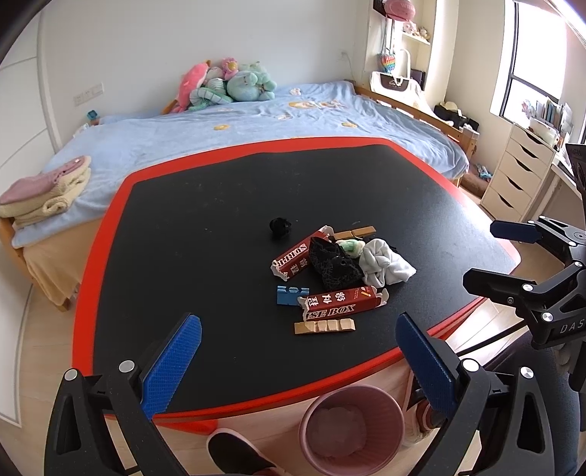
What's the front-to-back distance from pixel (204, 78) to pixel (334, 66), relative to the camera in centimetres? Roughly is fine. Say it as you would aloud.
Twenty-nine centimetres
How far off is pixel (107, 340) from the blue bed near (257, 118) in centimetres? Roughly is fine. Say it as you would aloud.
Ninety-eight centimetres
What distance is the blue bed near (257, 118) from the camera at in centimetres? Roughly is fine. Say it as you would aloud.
Ninety-two centimetres
